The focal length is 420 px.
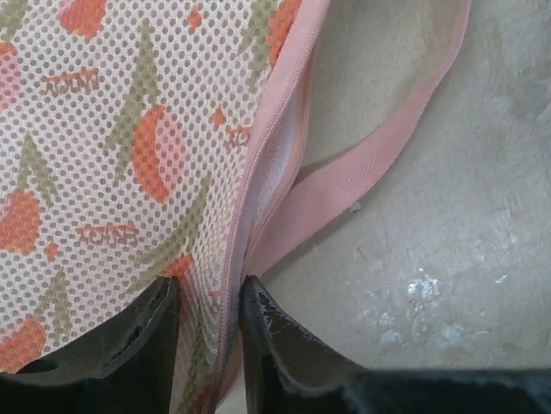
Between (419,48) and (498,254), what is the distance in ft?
0.297

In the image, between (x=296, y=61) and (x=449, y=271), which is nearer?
(x=296, y=61)

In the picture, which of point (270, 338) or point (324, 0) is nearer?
point (270, 338)

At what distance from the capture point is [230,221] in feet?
0.431

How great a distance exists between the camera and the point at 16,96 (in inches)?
5.49

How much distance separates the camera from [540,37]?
18.0 centimetres

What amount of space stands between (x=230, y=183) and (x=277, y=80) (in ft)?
0.115

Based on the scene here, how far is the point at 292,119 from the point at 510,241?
10.9 centimetres

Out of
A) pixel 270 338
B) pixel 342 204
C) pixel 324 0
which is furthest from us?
pixel 342 204

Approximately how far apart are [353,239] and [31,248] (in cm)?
12.7

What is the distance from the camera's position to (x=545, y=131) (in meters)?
0.181

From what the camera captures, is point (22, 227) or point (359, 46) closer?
point (22, 227)

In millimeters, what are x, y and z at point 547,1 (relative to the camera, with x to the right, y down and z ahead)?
(106, -81, 179)

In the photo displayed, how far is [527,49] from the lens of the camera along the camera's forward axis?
18.0cm

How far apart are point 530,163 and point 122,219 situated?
0.162 meters

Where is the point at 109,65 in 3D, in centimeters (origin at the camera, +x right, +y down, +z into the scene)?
(-5.7, -4.8, 14.0)

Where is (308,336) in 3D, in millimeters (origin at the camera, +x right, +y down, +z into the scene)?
(7, 28, 93)

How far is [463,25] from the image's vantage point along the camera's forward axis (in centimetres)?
18.0

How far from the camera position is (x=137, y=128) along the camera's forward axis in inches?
5.58

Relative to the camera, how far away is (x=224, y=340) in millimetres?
131

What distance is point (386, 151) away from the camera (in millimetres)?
180

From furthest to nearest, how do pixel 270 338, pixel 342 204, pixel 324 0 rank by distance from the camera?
pixel 342 204 → pixel 324 0 → pixel 270 338

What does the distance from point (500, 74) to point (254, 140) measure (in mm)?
113
